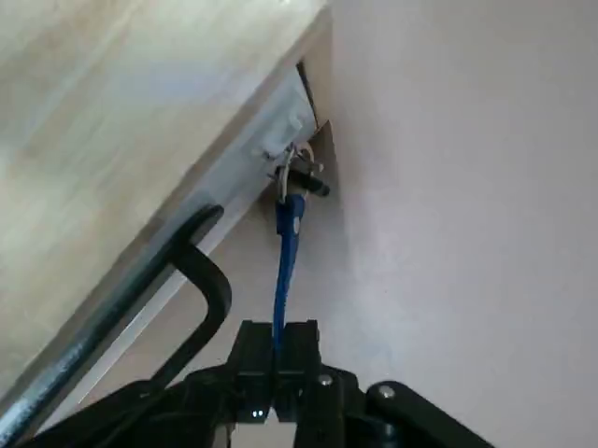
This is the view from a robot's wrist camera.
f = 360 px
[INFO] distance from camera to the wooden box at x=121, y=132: 8.5 centimetres
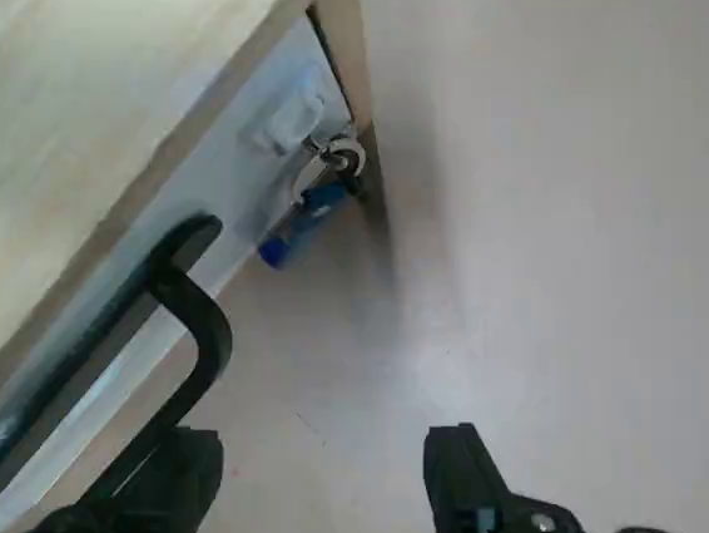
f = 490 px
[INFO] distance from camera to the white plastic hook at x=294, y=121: 13.1 centimetres
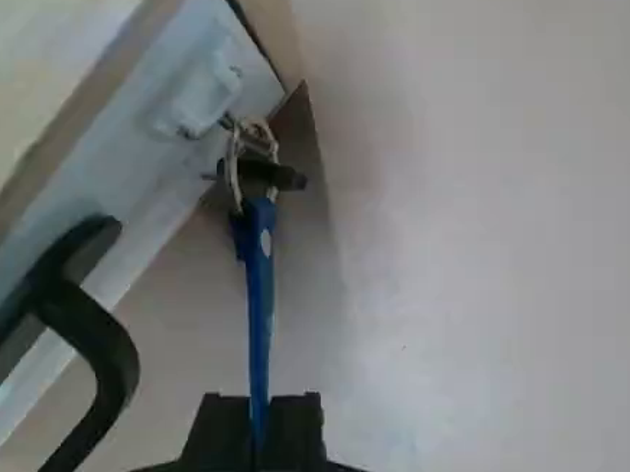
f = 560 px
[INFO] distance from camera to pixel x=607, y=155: 28.4 centimetres
